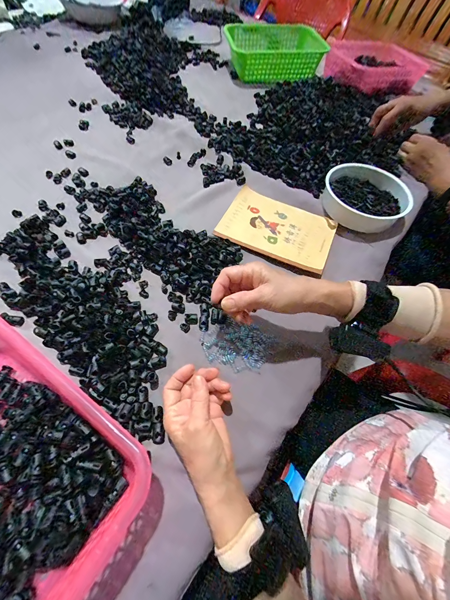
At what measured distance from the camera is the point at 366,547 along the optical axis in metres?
0.25

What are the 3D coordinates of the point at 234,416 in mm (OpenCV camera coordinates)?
(12, 150, 324)

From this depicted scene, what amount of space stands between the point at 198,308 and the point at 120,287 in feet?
0.42

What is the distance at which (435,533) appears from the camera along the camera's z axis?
21.8cm

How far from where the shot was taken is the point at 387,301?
297 mm

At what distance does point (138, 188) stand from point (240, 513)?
1.740ft

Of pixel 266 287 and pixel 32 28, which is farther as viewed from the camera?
pixel 32 28

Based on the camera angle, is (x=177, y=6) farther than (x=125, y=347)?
Yes

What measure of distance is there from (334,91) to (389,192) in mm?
430

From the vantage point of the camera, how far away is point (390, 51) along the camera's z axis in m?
0.90

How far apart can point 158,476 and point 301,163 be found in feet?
2.02

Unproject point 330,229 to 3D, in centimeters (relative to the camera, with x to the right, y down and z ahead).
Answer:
(20.6, -13.8, 49.3)

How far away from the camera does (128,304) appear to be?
379 mm

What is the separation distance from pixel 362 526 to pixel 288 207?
0.49 metres

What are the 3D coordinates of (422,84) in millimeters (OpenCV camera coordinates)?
(717, -783, 913)

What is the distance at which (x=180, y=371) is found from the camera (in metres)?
0.31

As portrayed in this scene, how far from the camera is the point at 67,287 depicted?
37.7cm

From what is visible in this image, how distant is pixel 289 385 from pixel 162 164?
0.54 metres

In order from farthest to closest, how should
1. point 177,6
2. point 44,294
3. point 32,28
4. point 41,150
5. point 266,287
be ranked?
point 177,6, point 32,28, point 41,150, point 44,294, point 266,287

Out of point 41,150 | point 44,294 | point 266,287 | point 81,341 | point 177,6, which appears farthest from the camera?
point 177,6

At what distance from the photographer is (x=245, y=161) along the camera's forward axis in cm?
56.8

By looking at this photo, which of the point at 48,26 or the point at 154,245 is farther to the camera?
the point at 48,26

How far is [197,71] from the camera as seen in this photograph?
0.82 metres
